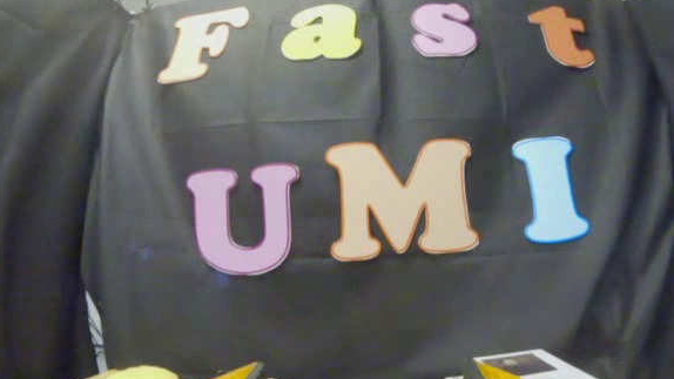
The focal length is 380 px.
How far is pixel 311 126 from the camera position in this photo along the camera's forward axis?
1.027 meters

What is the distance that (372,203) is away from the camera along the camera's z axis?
3.157ft

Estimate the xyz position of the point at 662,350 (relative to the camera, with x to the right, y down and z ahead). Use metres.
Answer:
(0.910, 0.498, 0.693)

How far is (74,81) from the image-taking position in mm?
960

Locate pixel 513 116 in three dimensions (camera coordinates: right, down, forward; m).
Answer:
(0.482, -0.241, 0.972)

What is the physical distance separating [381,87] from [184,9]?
2.775ft

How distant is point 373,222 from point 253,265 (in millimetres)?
335

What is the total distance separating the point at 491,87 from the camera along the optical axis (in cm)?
100.0

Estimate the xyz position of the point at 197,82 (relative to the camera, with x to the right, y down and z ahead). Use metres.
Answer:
(-0.436, -0.386, 1.108)

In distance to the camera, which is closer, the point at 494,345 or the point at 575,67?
the point at 494,345

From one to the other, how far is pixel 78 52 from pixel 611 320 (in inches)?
71.40

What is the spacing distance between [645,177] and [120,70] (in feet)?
5.579

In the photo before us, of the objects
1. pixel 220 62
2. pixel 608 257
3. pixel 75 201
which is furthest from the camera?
pixel 220 62

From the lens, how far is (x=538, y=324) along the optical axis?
0.813 metres

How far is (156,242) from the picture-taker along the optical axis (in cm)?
99.2

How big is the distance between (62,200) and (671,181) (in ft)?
5.848

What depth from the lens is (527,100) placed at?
0.977 metres

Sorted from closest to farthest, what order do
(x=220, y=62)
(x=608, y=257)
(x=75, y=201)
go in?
(x=608, y=257) < (x=75, y=201) < (x=220, y=62)

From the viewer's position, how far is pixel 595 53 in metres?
0.984

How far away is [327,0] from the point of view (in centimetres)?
114.4

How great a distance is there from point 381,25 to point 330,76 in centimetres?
26.7

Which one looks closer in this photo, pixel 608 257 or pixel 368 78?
pixel 608 257
